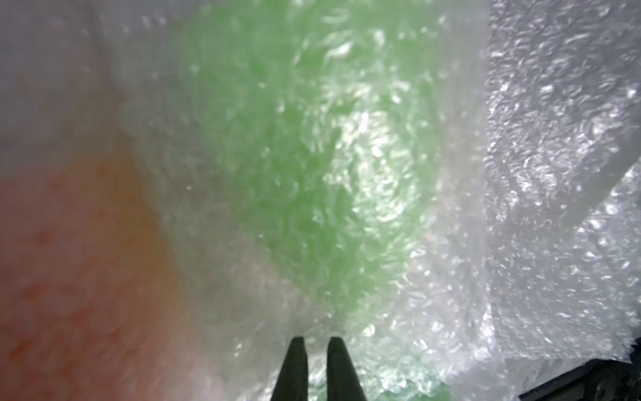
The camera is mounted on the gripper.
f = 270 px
The spot at (538, 345): how much farther than the spot at (528, 172)? No need to be exact.
That's about 7 cm.

how far away is the spot at (513, 382) from the camera in this shot
No need to be exact.
I'd estimate 24 cm.

Looking at this photo, is the spot at (524, 178) or the spot at (517, 380) farther from where the picture was taken?
The spot at (517, 380) is more distant.

Depth to the spot at (498, 138), please. No need to be exact.
The camera is 17 cm from the spot at (498, 138).

From the spot at (524, 178), how far is the spot at (513, 382)? No need to be exact.
~18 cm

Taking 14 cm as the threshold, is the spot at (591, 139) beyond it from the camera? Write 1 for yes and 0 for no.
1

